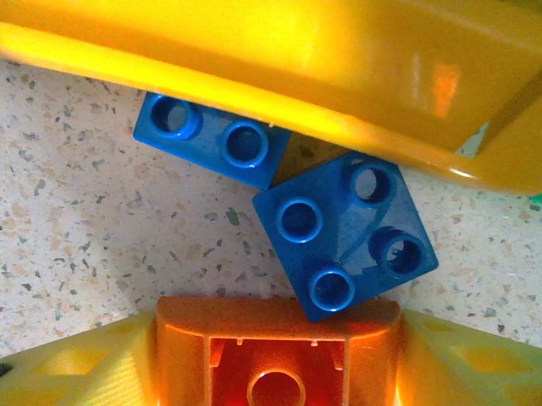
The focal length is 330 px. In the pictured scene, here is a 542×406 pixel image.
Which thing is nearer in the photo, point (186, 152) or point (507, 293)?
point (186, 152)

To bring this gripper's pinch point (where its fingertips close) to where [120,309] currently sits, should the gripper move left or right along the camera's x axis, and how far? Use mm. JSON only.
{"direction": "left", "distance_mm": 45}

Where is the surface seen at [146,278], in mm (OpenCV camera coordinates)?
(-36, 21, 94)

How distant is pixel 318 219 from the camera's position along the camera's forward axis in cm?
6.7

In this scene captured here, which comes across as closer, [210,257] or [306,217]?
[306,217]

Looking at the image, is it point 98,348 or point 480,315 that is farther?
point 480,315

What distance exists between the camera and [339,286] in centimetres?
7.1

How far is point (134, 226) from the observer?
0.092 metres

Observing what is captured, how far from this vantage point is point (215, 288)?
9.4 centimetres

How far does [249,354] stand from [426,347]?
3.9 cm

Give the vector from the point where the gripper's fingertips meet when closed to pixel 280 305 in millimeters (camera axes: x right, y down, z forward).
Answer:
(1, -9, -7)

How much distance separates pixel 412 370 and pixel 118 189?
89 mm

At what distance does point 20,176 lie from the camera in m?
0.091

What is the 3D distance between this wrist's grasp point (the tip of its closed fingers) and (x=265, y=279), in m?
0.014

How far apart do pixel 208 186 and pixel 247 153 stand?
0.084ft

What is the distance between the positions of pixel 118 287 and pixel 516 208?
0.370ft

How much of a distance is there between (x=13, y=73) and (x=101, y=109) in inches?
0.99

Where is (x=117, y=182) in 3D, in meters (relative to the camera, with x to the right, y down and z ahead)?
(-0.043, -0.007, 0.091)

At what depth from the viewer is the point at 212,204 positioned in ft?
0.298

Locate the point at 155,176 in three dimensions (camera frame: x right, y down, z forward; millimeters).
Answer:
(-32, -8, 90)

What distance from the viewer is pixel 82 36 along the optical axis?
5.1 centimetres

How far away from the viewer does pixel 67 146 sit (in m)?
0.090

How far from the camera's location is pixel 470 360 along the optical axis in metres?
0.071

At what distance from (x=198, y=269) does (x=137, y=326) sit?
21 millimetres
